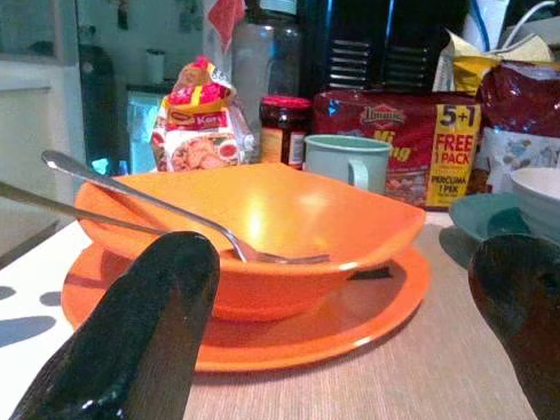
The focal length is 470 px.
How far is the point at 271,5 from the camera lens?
1.825ft

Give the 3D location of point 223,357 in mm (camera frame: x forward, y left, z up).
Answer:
(208, 25, -66)

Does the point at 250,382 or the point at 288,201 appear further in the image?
the point at 288,201

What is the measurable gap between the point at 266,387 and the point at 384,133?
13.41 inches

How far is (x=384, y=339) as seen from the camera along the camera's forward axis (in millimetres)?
246

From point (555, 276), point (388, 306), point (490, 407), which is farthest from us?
point (388, 306)

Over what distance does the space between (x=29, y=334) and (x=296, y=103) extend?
379 mm

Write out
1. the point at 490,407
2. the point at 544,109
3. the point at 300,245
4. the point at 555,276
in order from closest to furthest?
the point at 555,276, the point at 490,407, the point at 300,245, the point at 544,109

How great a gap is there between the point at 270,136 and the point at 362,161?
17.9 centimetres

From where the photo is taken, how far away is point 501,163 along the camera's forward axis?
1.550 feet

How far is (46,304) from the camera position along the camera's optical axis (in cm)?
26.7

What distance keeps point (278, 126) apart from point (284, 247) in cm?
25.6

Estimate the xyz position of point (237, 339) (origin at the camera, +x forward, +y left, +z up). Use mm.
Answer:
(228, 21, -64)

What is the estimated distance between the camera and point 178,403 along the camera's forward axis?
0.255 ft

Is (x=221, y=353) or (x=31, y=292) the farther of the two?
(x=31, y=292)

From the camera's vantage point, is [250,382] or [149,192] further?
[149,192]

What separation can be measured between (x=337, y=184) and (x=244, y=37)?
0.323 meters

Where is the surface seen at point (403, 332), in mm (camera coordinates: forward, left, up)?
(253, -69, -68)

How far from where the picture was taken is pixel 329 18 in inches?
25.19

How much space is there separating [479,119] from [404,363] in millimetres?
337

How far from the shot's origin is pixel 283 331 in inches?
9.31

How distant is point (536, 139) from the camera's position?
45.2cm

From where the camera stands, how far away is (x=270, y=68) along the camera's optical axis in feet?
1.902
